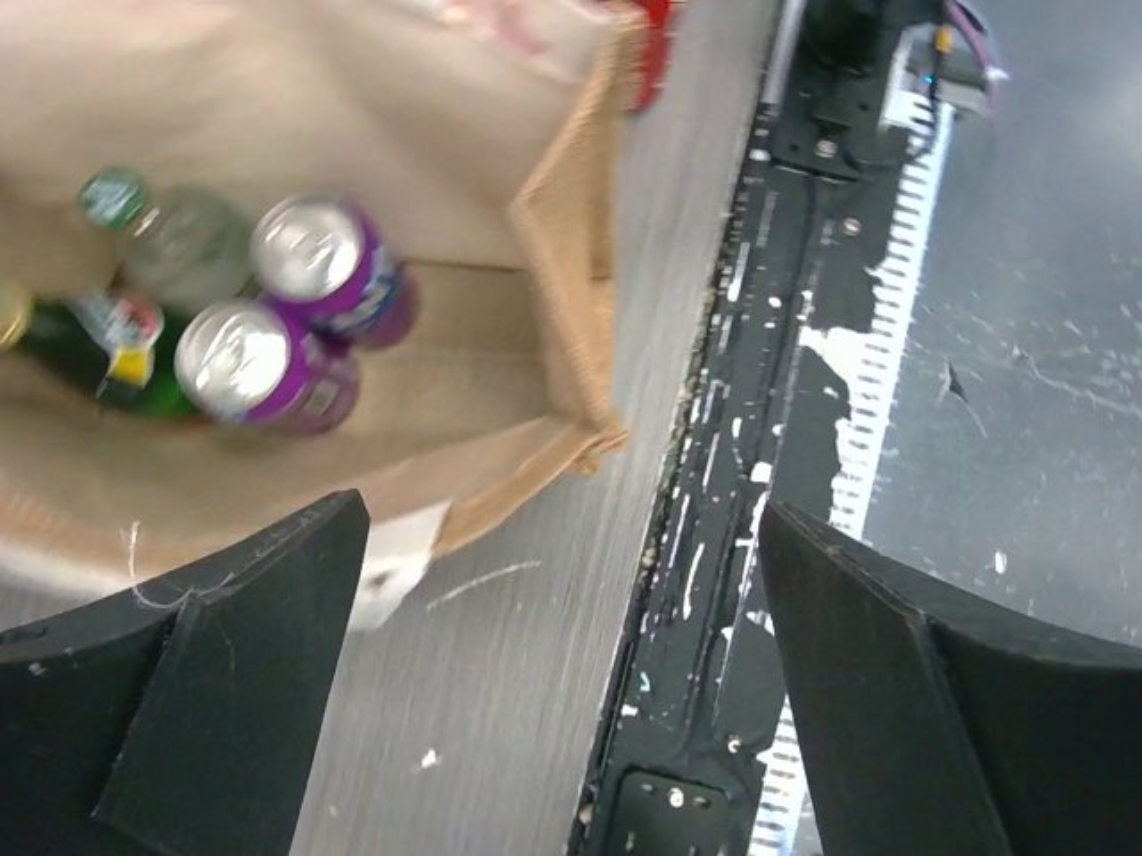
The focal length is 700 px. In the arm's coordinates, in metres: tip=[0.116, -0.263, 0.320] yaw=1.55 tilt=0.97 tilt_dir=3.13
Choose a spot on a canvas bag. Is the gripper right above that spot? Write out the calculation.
Canvas bag: at (470, 129)
Where the gripper would land: (569, 498)
Error right in the picture ≈ -0.044 m
Error up in the picture ≈ 0.163 m
Picture right, in the arm's axes = (cos(yaw), sin(yaw)) = (cos(1.55), sin(1.55)) = (0.021, 1.000)
Picture up, in the arm's axes = (-sin(yaw), cos(yaw)) = (-1.000, 0.021)
Move = error right × picture right + error up × picture up = -0.044 × (0.021, 1.000) + 0.163 × (-1.000, 0.021) = (-0.164, -0.041) m
Target = tip + move = (0.116, -0.263) + (-0.164, -0.041) = (-0.048, -0.304) m
Distance to move = √((-0.164)² + (-0.041)²) = 0.169 m
Lined up (within 0.02 m)? 0.169 ≥ 0.02, so no
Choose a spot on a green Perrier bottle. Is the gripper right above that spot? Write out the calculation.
Green Perrier bottle: at (104, 343)
Where the gripper would land: (569, 498)
Error right in the picture ≈ -0.225 m
Error up in the picture ≈ 0.073 m
Picture right, in the arm's axes = (cos(yaw), sin(yaw)) = (cos(1.55), sin(1.55)) = (0.021, 1.000)
Picture up, in the arm's axes = (-sin(yaw), cos(yaw)) = (-1.000, 0.021)
Move = error right × picture right + error up × picture up = -0.225 × (0.021, 1.000) + 0.073 × (-1.000, 0.021) = (-0.078, -0.223) m
Target = tip + move = (0.116, -0.263) + (-0.078, -0.223) = (0.038, -0.486) m
Distance to move = √((-0.078)² + (-0.223)²) = 0.236 m
Lined up (within 0.02 m)? 0.236 ≥ 0.02, so no
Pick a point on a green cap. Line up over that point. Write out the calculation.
Green cap: at (116, 195)
Where the gripper would land: (569, 498)
Error right in the picture ≈ -0.195 m
Error up in the picture ≈ 0.129 m
Picture right, in the arm's axes = (cos(yaw), sin(yaw)) = (cos(1.55), sin(1.55)) = (0.021, 1.000)
Picture up, in the arm's axes = (-sin(yaw), cos(yaw)) = (-1.000, 0.021)
Move = error right × picture right + error up × picture up = -0.195 × (0.021, 1.000) + 0.129 × (-1.000, 0.021) = (-0.133, -0.192) m
Target = tip + move = (0.116, -0.263) + (-0.133, -0.192) = (-0.017, -0.455) m
Distance to move = √((-0.133)² + (-0.192)²) = 0.234 m
Lined up before moving (within 0.02 m)? 0.234 ≥ 0.02, so no
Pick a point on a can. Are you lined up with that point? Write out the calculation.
Can: at (252, 364)
Where the gripper would land: (569, 498)
Error right in the picture ≈ -0.158 m
Error up in the picture ≈ 0.066 m
Picture right, in the arm's axes = (cos(yaw), sin(yaw)) = (cos(1.55), sin(1.55)) = (0.021, 1.000)
Picture up, in the arm's axes = (-sin(yaw), cos(yaw)) = (-1.000, 0.021)
Move = error right × picture right + error up × picture up = -0.158 × (0.021, 1.000) + 0.066 × (-1.000, 0.021) = (-0.069, -0.157) m
Target = tip + move = (0.116, -0.263) + (-0.069, -0.157) = (0.047, -0.420) m
Distance to move = √((-0.069)² + (-0.157)²) = 0.171 m
Lined up (within 0.02 m)? 0.171 ≥ 0.02, so no
